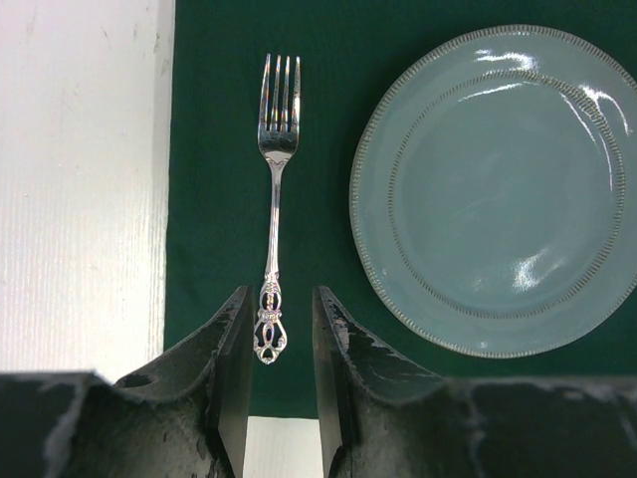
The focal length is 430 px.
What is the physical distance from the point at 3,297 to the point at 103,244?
0.255ft

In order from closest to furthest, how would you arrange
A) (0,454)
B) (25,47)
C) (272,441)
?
1. (0,454)
2. (25,47)
3. (272,441)

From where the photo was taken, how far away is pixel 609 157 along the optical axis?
0.31m

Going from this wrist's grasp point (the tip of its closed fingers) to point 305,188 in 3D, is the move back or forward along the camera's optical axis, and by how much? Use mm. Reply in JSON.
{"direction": "forward", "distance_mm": 144}

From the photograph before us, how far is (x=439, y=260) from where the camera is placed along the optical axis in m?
0.30

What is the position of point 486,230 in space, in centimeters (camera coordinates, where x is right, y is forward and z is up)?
(11.6, 30.8, 0.6)

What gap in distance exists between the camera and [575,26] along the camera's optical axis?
305 mm

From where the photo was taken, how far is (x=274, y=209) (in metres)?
0.29

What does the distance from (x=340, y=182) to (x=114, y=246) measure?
16.0cm

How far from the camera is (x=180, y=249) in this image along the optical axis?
0.942 feet

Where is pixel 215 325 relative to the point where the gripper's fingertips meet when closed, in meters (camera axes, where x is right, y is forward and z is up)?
(-0.012, -0.047, -0.002)

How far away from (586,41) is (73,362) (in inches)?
16.56

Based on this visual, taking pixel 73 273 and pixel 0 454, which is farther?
pixel 73 273

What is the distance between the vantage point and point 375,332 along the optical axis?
0.31 meters

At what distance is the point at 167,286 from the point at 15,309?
0.11m

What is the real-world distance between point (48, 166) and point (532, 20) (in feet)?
1.12

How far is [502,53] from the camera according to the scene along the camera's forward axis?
11.27 inches

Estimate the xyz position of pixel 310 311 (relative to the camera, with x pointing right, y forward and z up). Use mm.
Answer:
(-7, 302, -51)

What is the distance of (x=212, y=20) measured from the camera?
0.27 meters

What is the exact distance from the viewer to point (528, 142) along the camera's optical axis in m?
0.30

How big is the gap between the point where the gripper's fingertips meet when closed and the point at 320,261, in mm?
152

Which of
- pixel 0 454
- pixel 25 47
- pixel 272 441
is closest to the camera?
pixel 0 454

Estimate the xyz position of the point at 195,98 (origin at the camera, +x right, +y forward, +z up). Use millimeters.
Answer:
(-81, 278, 93)

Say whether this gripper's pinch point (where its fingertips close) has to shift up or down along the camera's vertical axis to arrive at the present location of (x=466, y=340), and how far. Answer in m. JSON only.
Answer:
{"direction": "down", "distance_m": 0.051}

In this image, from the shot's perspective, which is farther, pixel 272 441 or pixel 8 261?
pixel 272 441
